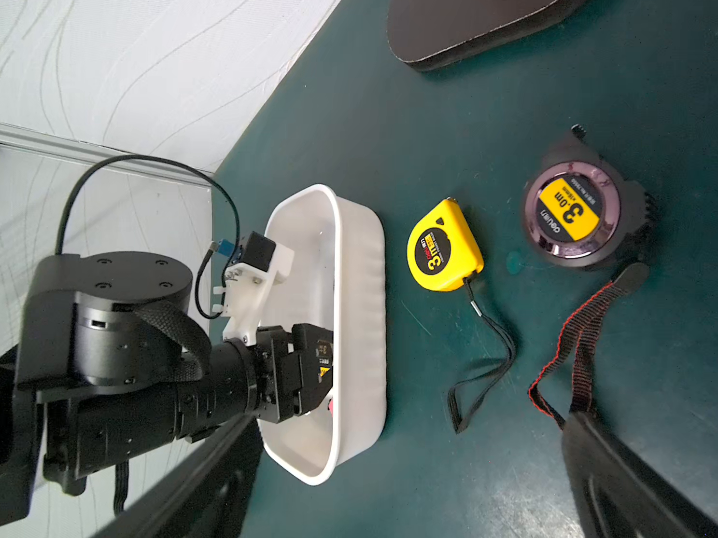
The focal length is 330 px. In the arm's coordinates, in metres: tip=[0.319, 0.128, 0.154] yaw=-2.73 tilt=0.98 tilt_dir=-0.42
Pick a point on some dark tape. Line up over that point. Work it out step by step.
Dark tape: at (573, 214)
Spot straight below the gripper: (572, 381)
Error right in the image: about 0.018 m
Error up in the image: about 0.084 m
Image right, in the arm's axes = (cos(yaw), sin(yaw)) = (cos(-2.73), sin(-2.73)) = (-0.916, -0.400)
Image up, in the arm's axes = (-sin(yaw), cos(yaw)) = (0.400, -0.916)
Move = error right * image right + error up * image up = 0.018 * (-0.916, -0.400) + 0.084 * (0.400, -0.916) = (0.017, -0.084) m
Goal = tip + move = (0.319, 0.128) + (0.017, -0.084) = (0.336, 0.044) m
Length of the move = sqrt(0.017^2 + (-0.084)^2) = 0.086 m
Lined up already (within 0.02 m)? 0.086 >= 0.02, so no
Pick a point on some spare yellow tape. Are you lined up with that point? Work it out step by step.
Spare yellow tape: at (443, 245)
Spot straight below the gripper: (572, 381)
Error right in the image: about -0.078 m
Error up in the image: about 0.084 m
Image right, in the arm's axes = (cos(yaw), sin(yaw)) = (cos(-2.73), sin(-2.73)) = (-0.916, -0.400)
Image up, in the arm's axes = (-sin(yaw), cos(yaw)) = (0.400, -0.916)
Move = error right * image right + error up * image up = -0.078 * (-0.916, -0.400) + 0.084 * (0.400, -0.916) = (0.105, -0.046) m
Goal = tip + move = (0.319, 0.128) + (0.105, -0.046) = (0.424, 0.082) m
Length of the move = sqrt(0.105^2 + (-0.046)^2) = 0.115 m
Lined up (within 0.02 m)? 0.115 >= 0.02, so no
